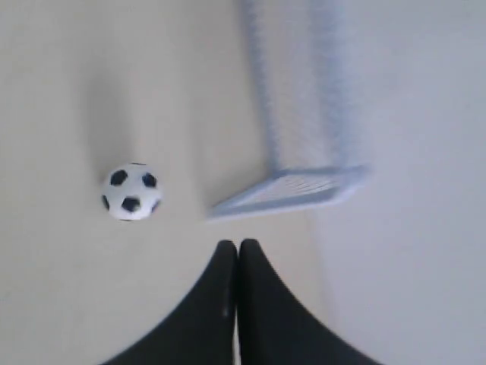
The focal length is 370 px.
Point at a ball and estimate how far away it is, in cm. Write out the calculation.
Location: (130, 192)
Edges: (102, 202), (158, 183)
Size in the image = √((158 - 102)² + (202 - 183)²) = 59 px
Real size ≈ 3.8 cm
Depth = focal length · real size / size in the image = 370 · 3.8 / 59 = 23.8 cm
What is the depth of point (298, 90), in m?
0.340
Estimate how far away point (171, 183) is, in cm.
26.8
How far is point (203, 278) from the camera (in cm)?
9.1
